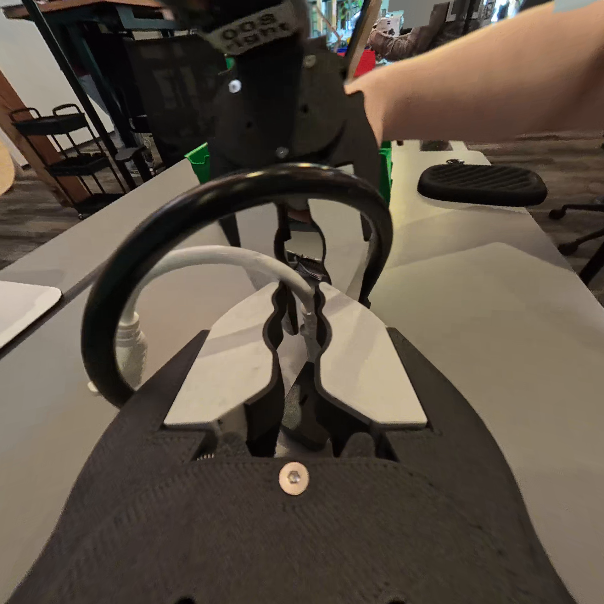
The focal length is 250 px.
Tell me the distance from the viewpoint to the spot at pixel x=16, y=49.
A) 5025 millimetres
B) 3159 millimetres
B
From where the camera stands, is the spot at pixel x=50, y=68 or the spot at pixel x=534, y=17 closer?
A) the spot at pixel x=534, y=17
B) the spot at pixel x=50, y=68
A
Looking at this photo, would you say the spot at pixel x=517, y=405 is nearer to the camera than the spot at pixel x=464, y=432?
A) Yes
B) No
B
the depth at the spot at pixel x=6, y=274?
A) 129 millimetres
B) 372 millimetres
C) 76 millimetres
D) 219 millimetres
B
Tell me the distance between the spot at pixel x=270, y=143 and the spot at pixel x=50, y=68.
A) 21557 millimetres
B) 5720 millimetres
C) 11105 millimetres
D) 41849 millimetres
B
